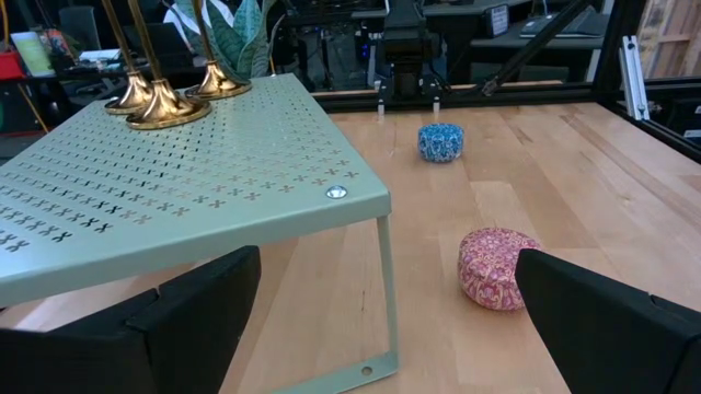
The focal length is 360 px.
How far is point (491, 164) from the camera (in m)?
0.49
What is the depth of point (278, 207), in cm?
15.7
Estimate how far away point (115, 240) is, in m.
0.15
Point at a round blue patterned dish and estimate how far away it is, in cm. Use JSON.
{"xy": [439, 135], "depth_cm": 48.7}
